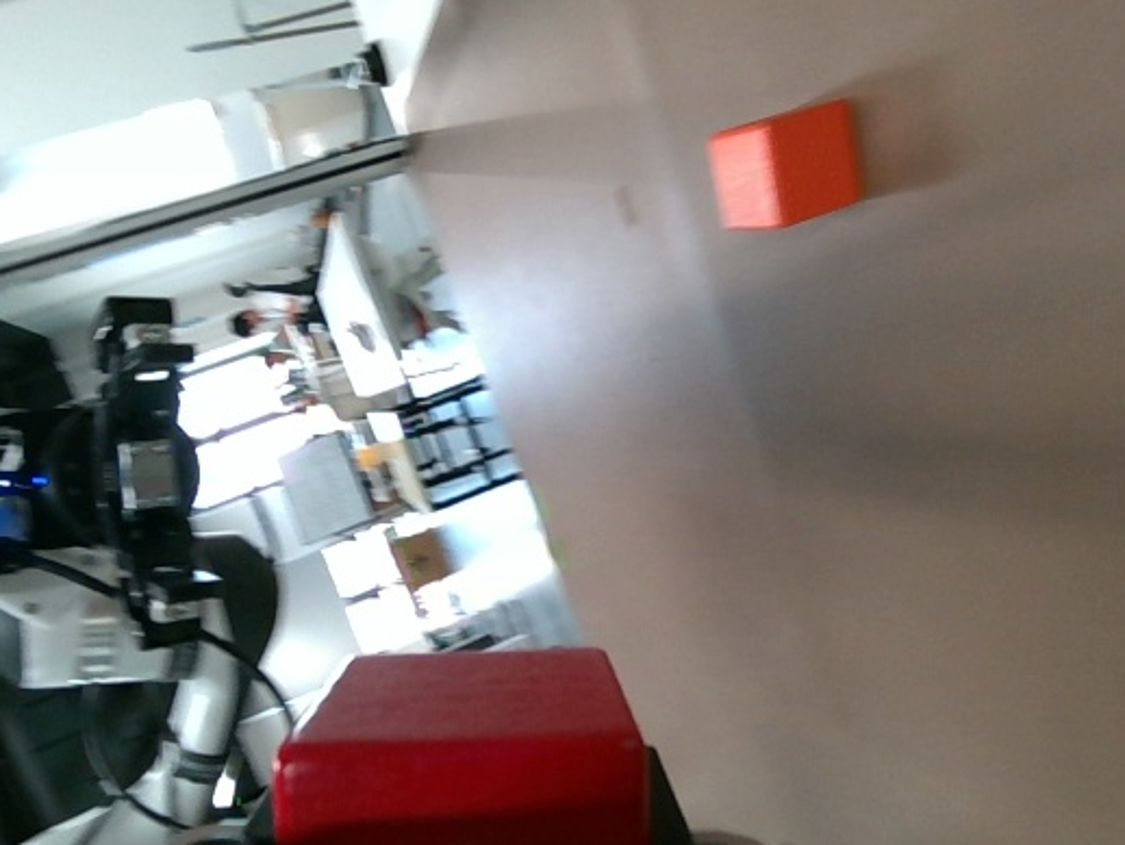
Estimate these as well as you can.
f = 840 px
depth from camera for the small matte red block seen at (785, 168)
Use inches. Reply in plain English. From where the picture was taken, the small matte red block seen at (785, 168) is about 15.1 inches away.
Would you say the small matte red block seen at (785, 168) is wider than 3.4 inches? no
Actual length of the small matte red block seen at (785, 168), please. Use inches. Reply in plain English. From one end to the other, the small matte red block seen at (785, 168) is roughly 2.6 inches.
